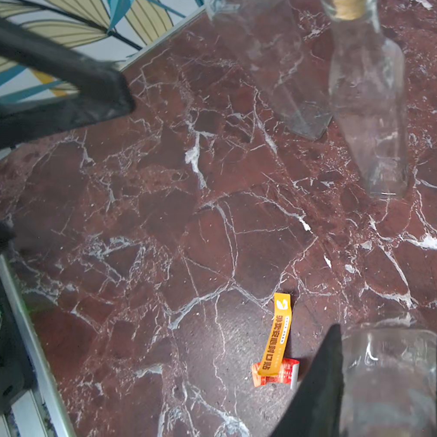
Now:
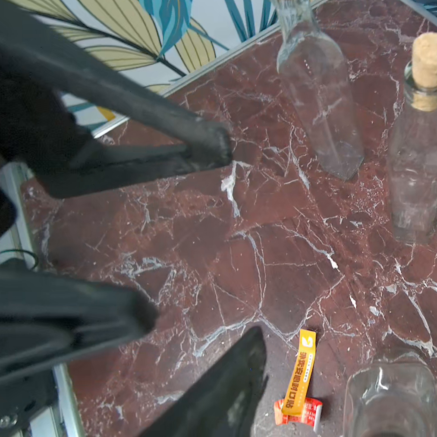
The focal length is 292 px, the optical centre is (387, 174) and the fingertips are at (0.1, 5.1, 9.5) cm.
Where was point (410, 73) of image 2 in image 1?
out of view
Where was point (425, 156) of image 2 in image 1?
[365, 81]
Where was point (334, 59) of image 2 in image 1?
out of view
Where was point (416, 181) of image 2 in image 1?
[363, 116]
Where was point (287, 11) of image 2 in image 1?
out of view
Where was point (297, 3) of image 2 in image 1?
out of view
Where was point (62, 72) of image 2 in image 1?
out of view
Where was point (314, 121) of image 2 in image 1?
[278, 82]
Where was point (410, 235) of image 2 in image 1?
[383, 189]
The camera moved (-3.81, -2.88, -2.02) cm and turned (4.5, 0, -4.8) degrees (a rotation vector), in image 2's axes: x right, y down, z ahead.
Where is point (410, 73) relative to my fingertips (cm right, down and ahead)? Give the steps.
Same point in image 1: out of view, so can't triangulate
Estimated depth ≈ 17.0 cm
Right of the camera ≈ 1.3 cm
Down from the camera ≈ -5.5 cm
Offset = (right, down, depth) − fingertips = (1.3, -5.5, 17.0) − (0.1, 5.1, 9.5) = (1.2, -10.6, 7.5) cm
Between the fingers? no
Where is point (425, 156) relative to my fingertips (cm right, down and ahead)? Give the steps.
Same point in image 1: (365, 81)
Lens distortion: small
Corrected for the turn = (365, 81) rotated by (-4.5, 0, 4.8) degrees = (372, 104)
Shift in x = 372 − 425 = -53 px
Pixels from centre = 372 − 387 = -15 px
Depth = (focal length × move right − pixels from centre × move ahead) / shift = (292 × (-3.81) − (-15) × (-2.02)) / (-53) = (-1112.52 − 30.3) / (-53) = -1142.82 / (-53) = 21.6 cm
Right of the camera = (x − centre x) × depth / focal length = (425 − 387) × 21.6 / 292 = 2.8 cm
Down from the camera = (y − centre y) × depth / focal length = (156 − 174) × 21.6 / 292 = -1.3 cm
Offset = (right, down, depth) − fingertips = (2.8, -1.3, 21.6) − (0.1, 5.1, 9.5) = (2.7, -6.4, 12.1) cm
Between the fingers? no
